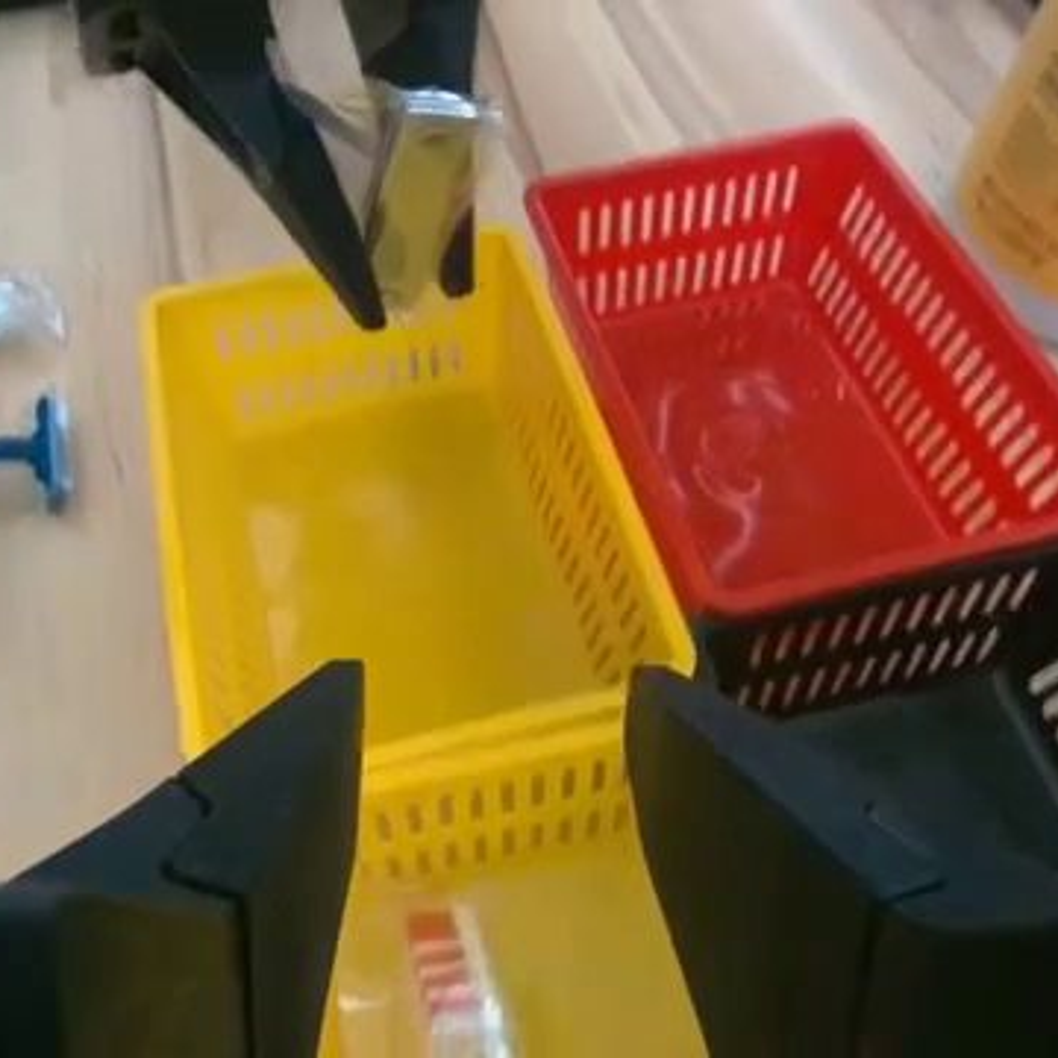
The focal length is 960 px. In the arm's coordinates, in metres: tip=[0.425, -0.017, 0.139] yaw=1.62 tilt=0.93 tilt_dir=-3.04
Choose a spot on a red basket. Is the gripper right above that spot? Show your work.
Red basket: pixel (859, 442)
Spot straight below the gripper: (511, 934)
Error right in the image ~ 0.117 m
Error up in the image ~ 0.146 m
Image right, in the arm's axes = (cos(yaw), sin(yaw)) = (cos(1.62), sin(1.62)) = (-0.049, 0.999)
Image up, in the arm's axes = (-sin(yaw), cos(yaw)) = (-0.999, -0.049)
Move = error right * image right + error up * image up = 0.117 * (-0.049, 0.999) + 0.146 * (-0.999, -0.049) = (-0.152, 0.110) m
Target = tip + move = (0.425, -0.017) + (-0.152, 0.110) = (0.273, 0.093) m
Length of the move = sqrt((-0.152)**2 + 0.110**2) = 0.188 m
Lined up (within 0.02 m)? 0.188 >= 0.02, so no
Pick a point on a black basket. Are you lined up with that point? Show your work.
Black basket: pixel (1015, 686)
Spot straight below the gripper: (511, 934)
Error right in the image ~ 0.138 m
Error up in the image ~ 0.060 m
Image right, in the arm's axes = (cos(yaw), sin(yaw)) = (cos(1.62), sin(1.62)) = (-0.049, 0.999)
Image up, in the arm's axes = (-sin(yaw), cos(yaw)) = (-0.999, -0.049)
Move = error right * image right + error up * image up = 0.138 * (-0.049, 0.999) + 0.060 * (-0.999, -0.049) = (-0.067, 0.135) m
Target = tip + move = (0.425, -0.017) + (-0.067, 0.135) = (0.358, 0.118) m
Length of the move = sqrt((-0.067)**2 + 0.135**2) = 0.151 m
Lined up (within 0.02 m)? 0.151 >= 0.02, so no
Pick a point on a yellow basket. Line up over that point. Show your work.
Yellow basket: pixel (404, 530)
Spot straight below the gripper: (511, 934)
Error right in the image ~ -0.027 m
Error up in the image ~ 0.116 m
Image right, in the arm's axes = (cos(yaw), sin(yaw)) = (cos(1.62), sin(1.62)) = (-0.049, 0.999)
Image up, in the arm's axes = (-sin(yaw), cos(yaw)) = (-0.999, -0.049)
Move = error right * image right + error up * image up = -0.027 * (-0.049, 0.999) + 0.116 * (-0.999, -0.049) = (-0.115, -0.033) m
Target = tip + move = (0.425, -0.017) + (-0.115, -0.033) = (0.310, -0.050) m
Length of the move = sqrt((-0.115)**2 + (-0.033)**2) = 0.120 m
Lined up already (within 0.02 m)? 0.120 >= 0.02, so no
